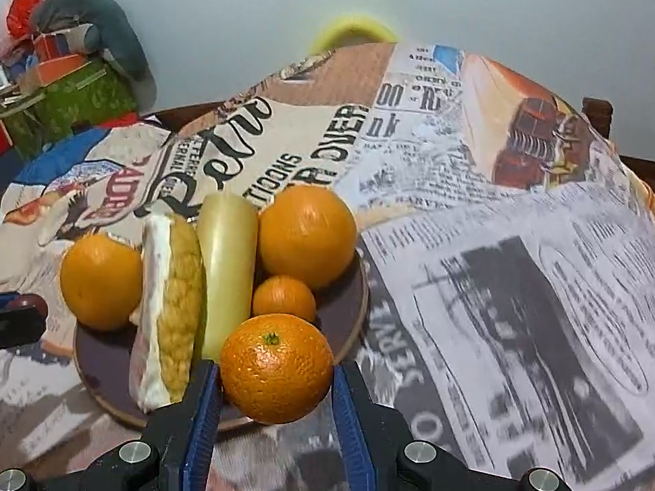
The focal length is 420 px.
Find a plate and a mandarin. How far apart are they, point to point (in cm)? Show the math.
Plate: pixel (352, 308), depth ≈ 23.6 cm
Mandarin: pixel (277, 367), depth ≈ 10.9 cm
Gap in the image plane ≈ 4.5 cm
Depth gap = 23.6 - 10.9 = 12.7 cm
Straight-line distance = √(gap in the image plane² + depth gap²) = √(4.5² + 12.7²) = 13.5 cm
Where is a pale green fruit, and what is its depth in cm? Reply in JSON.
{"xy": [227, 257], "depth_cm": 22.6}
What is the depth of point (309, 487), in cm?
17.1
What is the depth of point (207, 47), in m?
1.474
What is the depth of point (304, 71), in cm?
57.4
